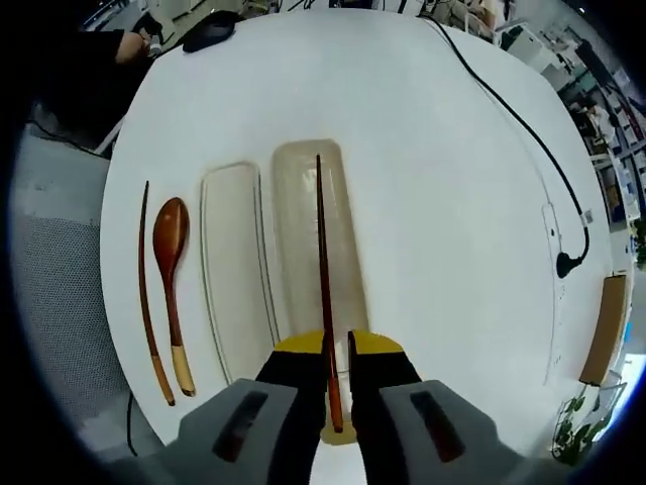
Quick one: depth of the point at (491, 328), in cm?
15.3cm
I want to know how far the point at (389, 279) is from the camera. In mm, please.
155mm
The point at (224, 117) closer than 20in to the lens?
yes
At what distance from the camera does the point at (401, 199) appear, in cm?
16.6cm
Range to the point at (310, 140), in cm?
16.9cm
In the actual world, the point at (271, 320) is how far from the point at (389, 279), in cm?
9.4cm
